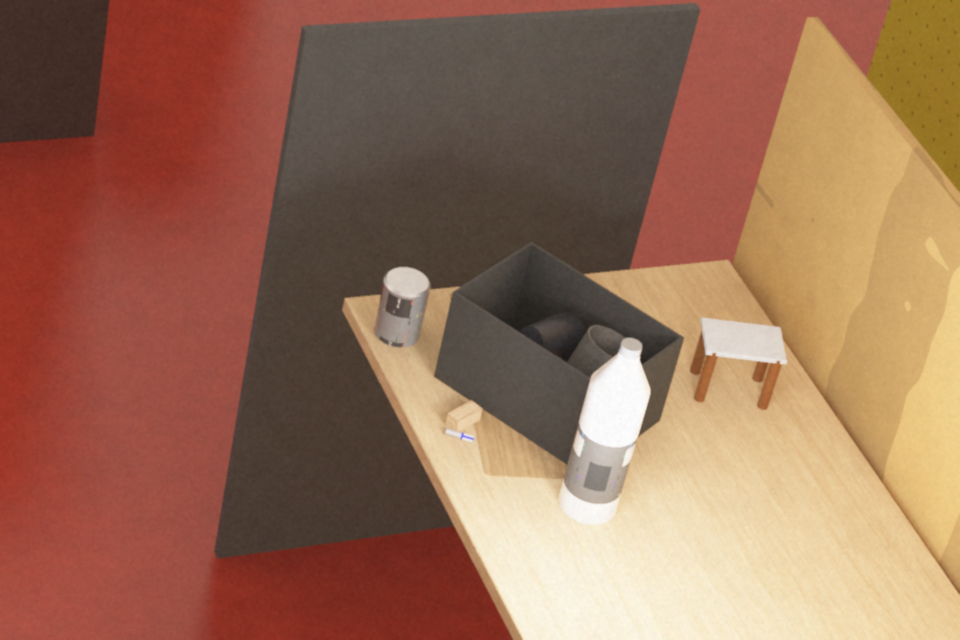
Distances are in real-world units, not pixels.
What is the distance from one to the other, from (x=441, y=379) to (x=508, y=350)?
0.538ft

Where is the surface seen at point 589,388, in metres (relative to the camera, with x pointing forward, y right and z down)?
(3.916, 0.158, 0.099)

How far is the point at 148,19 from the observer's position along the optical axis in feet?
21.188

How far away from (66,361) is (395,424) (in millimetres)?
798

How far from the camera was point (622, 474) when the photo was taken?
3.984 meters

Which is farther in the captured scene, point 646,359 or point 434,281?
point 434,281

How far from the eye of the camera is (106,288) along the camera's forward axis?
18.513 feet

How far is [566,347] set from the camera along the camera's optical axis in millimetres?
4176

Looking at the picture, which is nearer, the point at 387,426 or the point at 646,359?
the point at 646,359

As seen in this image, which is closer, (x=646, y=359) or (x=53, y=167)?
(x=646, y=359)

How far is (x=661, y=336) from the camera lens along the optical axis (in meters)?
4.161

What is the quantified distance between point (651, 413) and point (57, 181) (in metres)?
2.121

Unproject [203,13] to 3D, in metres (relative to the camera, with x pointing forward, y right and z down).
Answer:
(6.522, -0.664, -0.736)

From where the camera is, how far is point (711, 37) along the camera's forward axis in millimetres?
6861

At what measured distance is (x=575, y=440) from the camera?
3.976m

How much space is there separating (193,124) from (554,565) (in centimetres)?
247.3

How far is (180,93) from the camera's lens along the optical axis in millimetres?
6243
